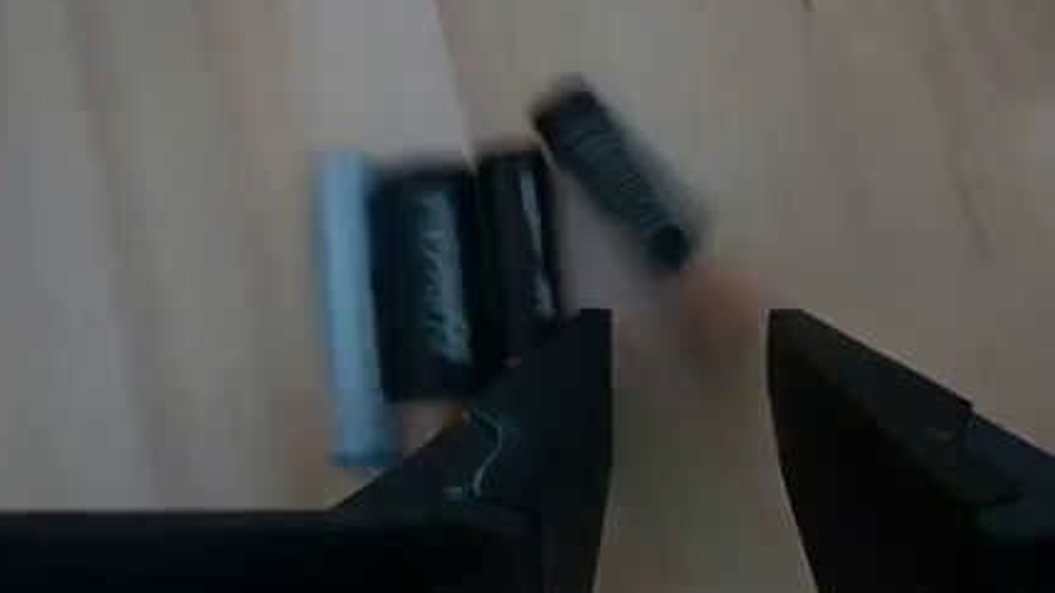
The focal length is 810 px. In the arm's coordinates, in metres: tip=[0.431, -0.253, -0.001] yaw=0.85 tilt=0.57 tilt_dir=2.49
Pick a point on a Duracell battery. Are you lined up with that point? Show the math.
Duracell battery: at (527, 315)
Going straight down, the gripper lands at: (684, 344)
Offset right in the picture ≈ -0.020 m
Offset up in the picture ≈ 0.003 m
Picture right, in the arm's axes = (cos(yaw), sin(yaw)) = (cos(0.85), sin(0.85)) = (0.660, 0.751)
Picture up, in the arm's axes = (-sin(yaw), cos(yaw)) = (-0.751, 0.660)
Move = offset right * picture right + offset up * picture up = -0.020 * (0.660, 0.751) + 0.003 * (-0.751, 0.660) = (-0.015, -0.013) m
New position = tip + move = (0.431, -0.253) + (-0.015, -0.013) = (0.416, -0.266) m
Distance to move = sqrt((-0.015)^2 + (-0.013)^2) = 0.01985 m
Lined up (within 0.02 m)? 0.01985 < 0.02, so yes
